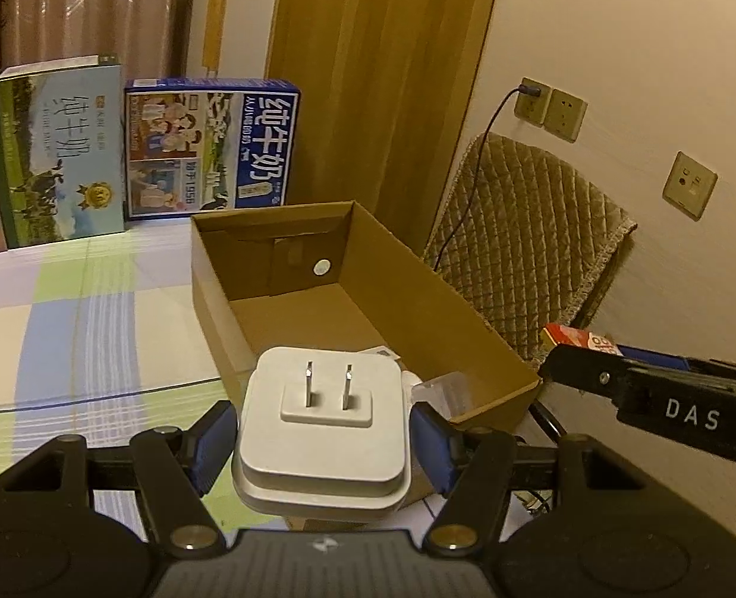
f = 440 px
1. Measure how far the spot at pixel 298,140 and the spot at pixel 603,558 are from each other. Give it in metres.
Roughly 0.844m
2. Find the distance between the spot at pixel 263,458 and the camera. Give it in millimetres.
Roughly 127mm
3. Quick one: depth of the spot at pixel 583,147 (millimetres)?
Roughly 745mm
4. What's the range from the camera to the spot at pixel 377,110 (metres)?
Roughly 0.856m
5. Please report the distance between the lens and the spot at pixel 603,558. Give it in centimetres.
Roughly 5.1cm
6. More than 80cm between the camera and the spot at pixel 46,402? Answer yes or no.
No
